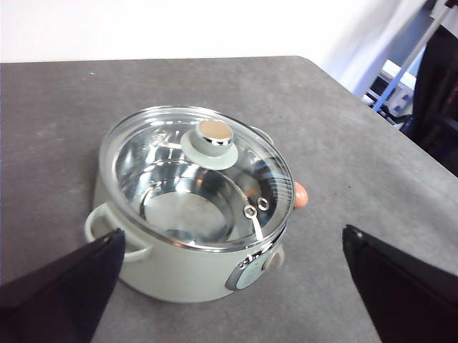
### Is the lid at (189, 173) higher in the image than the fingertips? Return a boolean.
True

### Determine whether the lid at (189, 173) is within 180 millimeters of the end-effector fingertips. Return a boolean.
False

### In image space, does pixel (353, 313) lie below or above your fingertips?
Below

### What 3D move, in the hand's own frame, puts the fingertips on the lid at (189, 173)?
68 millimeters left; 106 millimeters down; 355 millimeters forward

